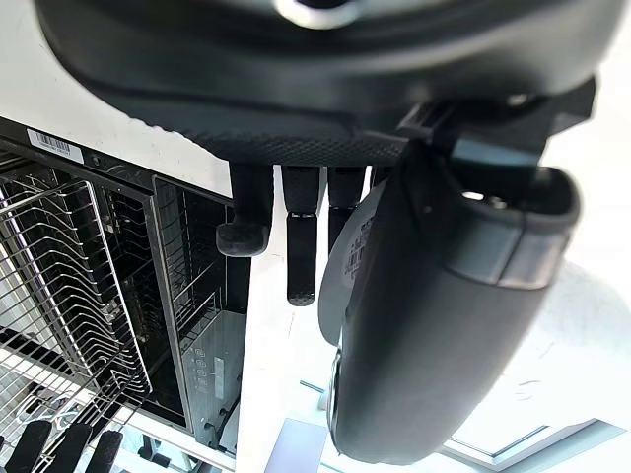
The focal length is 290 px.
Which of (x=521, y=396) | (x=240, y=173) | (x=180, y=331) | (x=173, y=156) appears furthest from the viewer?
(x=180, y=331)

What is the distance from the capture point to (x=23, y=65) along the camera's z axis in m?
0.215

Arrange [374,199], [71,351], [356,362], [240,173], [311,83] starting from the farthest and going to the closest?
1. [71,351]
2. [240,173]
3. [374,199]
4. [356,362]
5. [311,83]

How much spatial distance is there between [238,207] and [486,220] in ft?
0.379

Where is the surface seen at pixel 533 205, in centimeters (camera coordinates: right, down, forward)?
(3.0, -0.7, 4.3)

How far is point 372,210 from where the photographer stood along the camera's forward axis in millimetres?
94

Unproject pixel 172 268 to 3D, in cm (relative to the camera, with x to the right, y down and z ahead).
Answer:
(-17.4, 2.0, 32.4)

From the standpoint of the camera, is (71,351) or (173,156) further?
(71,351)

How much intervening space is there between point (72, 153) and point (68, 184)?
0.059 metres

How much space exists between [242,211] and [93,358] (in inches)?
22.90

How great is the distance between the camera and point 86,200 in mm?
323

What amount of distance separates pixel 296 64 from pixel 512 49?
2.7 cm

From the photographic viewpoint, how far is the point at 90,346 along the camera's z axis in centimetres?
50.1

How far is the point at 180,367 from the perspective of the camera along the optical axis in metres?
0.433

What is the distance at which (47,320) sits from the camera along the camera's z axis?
46.0 cm

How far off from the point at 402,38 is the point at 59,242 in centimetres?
48.6

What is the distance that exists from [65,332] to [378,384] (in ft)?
2.014

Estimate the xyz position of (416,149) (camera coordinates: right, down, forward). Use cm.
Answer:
(1.5, -1.7, 5.0)

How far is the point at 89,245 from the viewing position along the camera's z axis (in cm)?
36.6

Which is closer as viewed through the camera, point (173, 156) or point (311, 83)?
point (311, 83)

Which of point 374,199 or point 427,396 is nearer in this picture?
point 427,396

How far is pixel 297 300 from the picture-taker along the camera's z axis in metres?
0.166

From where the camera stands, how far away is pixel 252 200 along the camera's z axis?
133 mm
